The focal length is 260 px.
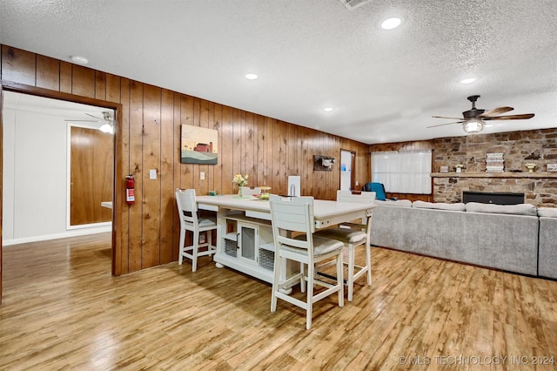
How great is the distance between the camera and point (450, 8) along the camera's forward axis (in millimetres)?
1822

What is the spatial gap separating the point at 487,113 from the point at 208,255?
4.54 metres

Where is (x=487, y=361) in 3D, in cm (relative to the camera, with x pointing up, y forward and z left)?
(-114, 166, -135)

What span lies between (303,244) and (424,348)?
1085 mm

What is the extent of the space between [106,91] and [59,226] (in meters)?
3.50

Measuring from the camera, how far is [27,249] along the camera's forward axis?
4113mm

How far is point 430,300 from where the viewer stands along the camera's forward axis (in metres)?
2.49

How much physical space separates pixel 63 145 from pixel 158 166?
2.99 meters

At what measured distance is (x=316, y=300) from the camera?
2061 millimetres

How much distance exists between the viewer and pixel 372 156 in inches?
358

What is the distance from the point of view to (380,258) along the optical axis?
379cm

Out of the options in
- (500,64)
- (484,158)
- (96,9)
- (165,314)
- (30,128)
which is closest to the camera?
(96,9)

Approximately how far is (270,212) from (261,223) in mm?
489

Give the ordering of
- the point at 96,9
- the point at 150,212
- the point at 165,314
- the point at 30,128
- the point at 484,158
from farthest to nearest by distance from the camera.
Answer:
the point at 484,158, the point at 30,128, the point at 150,212, the point at 165,314, the point at 96,9

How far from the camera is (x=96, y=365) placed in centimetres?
161

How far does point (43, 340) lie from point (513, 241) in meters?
4.84

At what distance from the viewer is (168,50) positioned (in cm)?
246

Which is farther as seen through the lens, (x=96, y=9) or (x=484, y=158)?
(x=484, y=158)

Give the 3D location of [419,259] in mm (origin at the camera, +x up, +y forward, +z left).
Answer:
(-1077, 3766, -2072)

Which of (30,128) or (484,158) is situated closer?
(30,128)

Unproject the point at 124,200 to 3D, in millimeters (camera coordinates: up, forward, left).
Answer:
(-187, 3162, 1890)

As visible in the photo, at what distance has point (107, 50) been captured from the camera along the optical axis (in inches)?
97.7

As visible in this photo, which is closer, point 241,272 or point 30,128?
point 241,272
